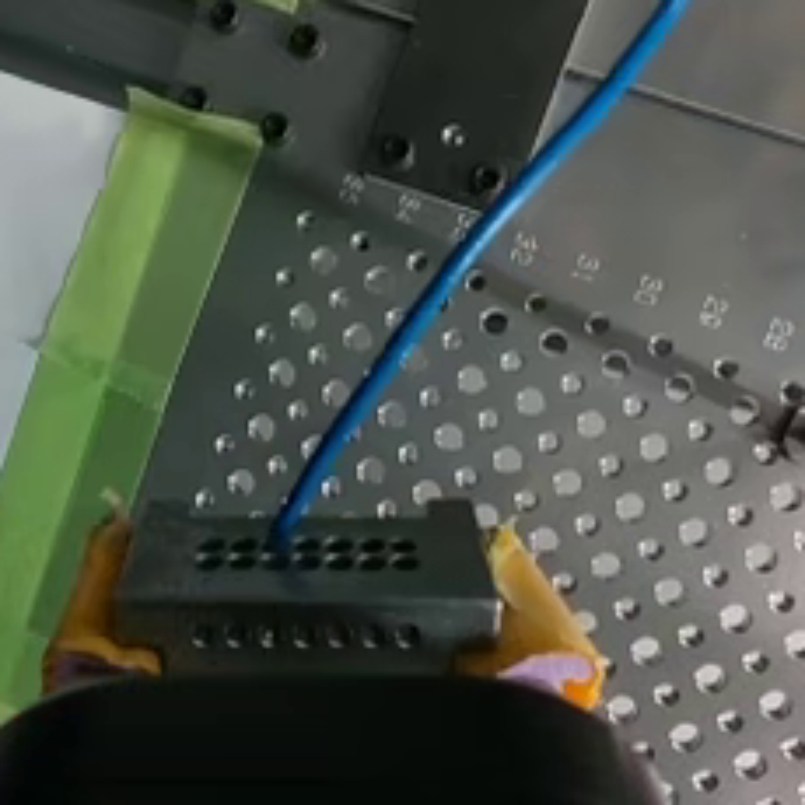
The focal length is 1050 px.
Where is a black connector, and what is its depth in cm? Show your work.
Pixel: (306, 575)
Edge pixels: (120, 586), (495, 586)
Apparent span = 495 - 120 = 375 px
True span ≈ 4.1 cm
Distance = focal length × true span / apparent span = 1050 × 4.1 / 375 = 11.5 cm
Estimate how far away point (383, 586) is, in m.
0.11
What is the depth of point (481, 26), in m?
0.34
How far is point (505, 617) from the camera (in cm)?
11.6
